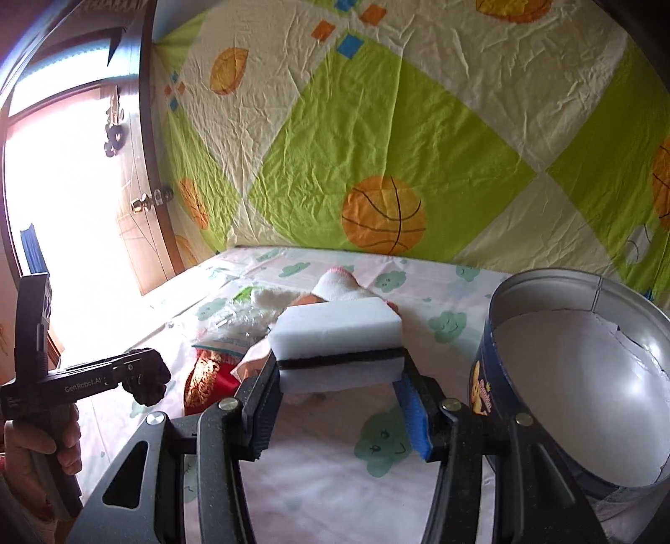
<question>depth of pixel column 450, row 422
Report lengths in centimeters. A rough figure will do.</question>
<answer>approx. 7 cm</answer>
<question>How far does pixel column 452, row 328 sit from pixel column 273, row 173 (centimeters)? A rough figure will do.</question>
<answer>approx. 42 cm</answer>
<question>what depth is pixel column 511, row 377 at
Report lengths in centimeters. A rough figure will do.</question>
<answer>approx. 18 cm</answer>
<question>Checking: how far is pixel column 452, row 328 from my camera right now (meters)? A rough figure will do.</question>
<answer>approx. 0.27 m</answer>
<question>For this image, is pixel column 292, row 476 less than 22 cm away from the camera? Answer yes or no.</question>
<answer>yes</answer>
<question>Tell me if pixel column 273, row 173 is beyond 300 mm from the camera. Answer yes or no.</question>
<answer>yes</answer>
